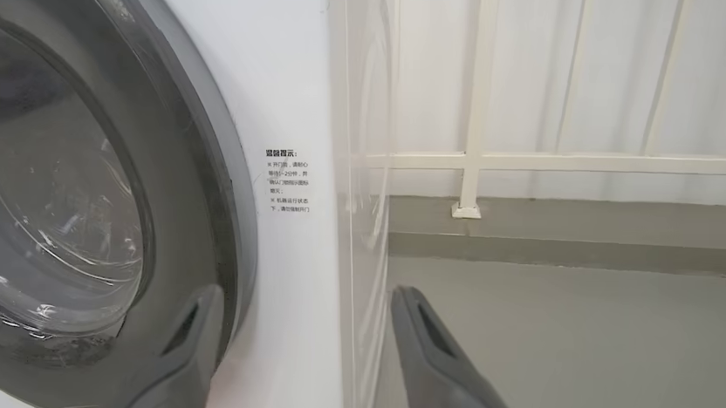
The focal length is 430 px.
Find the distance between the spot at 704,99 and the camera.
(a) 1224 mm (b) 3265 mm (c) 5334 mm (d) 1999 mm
a

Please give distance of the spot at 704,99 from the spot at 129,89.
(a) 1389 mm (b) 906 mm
a

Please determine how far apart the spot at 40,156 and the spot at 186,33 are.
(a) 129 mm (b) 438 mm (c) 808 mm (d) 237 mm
d

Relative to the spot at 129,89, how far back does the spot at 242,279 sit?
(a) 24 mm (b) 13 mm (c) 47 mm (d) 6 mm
c

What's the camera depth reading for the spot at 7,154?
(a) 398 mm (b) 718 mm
a

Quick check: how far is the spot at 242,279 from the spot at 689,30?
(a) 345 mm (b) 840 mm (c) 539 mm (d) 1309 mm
d

